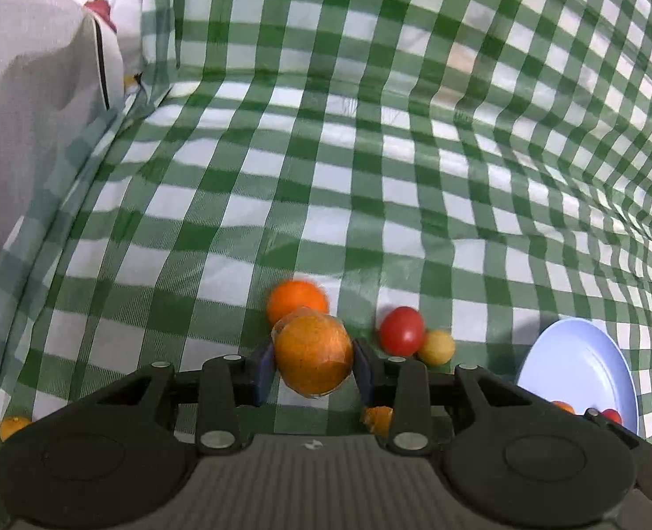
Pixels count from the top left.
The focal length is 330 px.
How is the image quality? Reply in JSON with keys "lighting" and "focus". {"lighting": "bright", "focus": "mostly sharp"}
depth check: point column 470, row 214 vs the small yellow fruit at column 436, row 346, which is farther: point column 470, row 214
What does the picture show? A black gripper is around an orange fruit on a green and white checked cloth, with other small round produce and a pale plate nearby.
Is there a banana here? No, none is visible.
